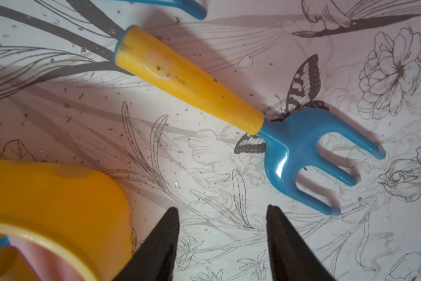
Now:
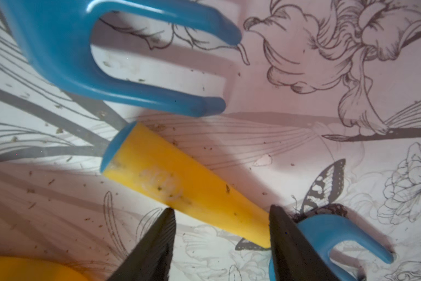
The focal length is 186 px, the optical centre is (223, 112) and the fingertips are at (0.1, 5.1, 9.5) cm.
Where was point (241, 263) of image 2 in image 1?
[241, 167]
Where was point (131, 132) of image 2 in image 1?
[134, 28]
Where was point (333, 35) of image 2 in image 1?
out of view
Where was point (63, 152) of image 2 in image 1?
[87, 69]
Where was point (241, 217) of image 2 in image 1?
[229, 101]
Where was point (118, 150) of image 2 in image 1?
[125, 38]
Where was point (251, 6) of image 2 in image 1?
out of view
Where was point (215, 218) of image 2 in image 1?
[206, 101]
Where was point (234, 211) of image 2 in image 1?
[221, 95]
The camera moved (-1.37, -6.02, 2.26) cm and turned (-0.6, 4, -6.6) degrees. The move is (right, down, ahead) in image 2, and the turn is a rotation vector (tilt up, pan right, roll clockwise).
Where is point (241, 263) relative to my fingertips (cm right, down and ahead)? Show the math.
Same point in image 1: (241, 167)
Lens distortion: small
With the camera's turn undone = (241, 167) rotated by (0.6, -4, 6.6) degrees = (222, 166)
Parallax in y = 166 - 263 = -97 px
Pixels from centre = 166 - 112 = 54 px
Depth = (focal length * move down - pixels from centre * move ahead) / parallax = (186 * (-6.02) - 54 * 2.26) / (-97) = (-1119.72 - 122.04) / (-97) = -1241.76 / (-97) = 12.8 cm
Right of the camera ≈ 1.3 cm
Down from the camera ≈ 9.7 cm
From the fingertips = (right, down, depth) - fingertips = (1.3, 9.7, 12.8) - (0.1, 5.1, 9.5) = (1.2, 4.6, 3.3) cm
Between the fingers? no
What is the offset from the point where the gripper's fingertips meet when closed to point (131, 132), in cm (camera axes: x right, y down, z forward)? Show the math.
Same point in image 1: (134, 28)
Lens distortion: small
With the camera's turn undone = (134, 28) rotated by (0.6, -4, 6.6) degrees = (128, 12)
Parallax in y = 12 - 132 = -120 px
Pixels from centre = 12 - 112 = -100 px
Depth = (focal length * move down - pixels from centre * move ahead) / parallax = (186 * (-6.02) - (-100) * 2.26) / (-120) = (-1119.72 - (-226)) / (-120) = -893.72 / (-120) = 7.4 cm
Right of the camera = (x - centre x) * depth / focal length = (131 - 223) * 7.4 / 186 = -3.7 cm
Down from the camera = (y - centre y) * depth / focal length = (132 - 112) * 7.4 / 186 = 0.8 cm
From the fingertips = (right, down, depth) - fingertips = (-3.7, 0.8, 7.4) - (0.1, 5.1, 9.5) = (-3.8, -4.3, -2.1) cm
Between the fingers? no
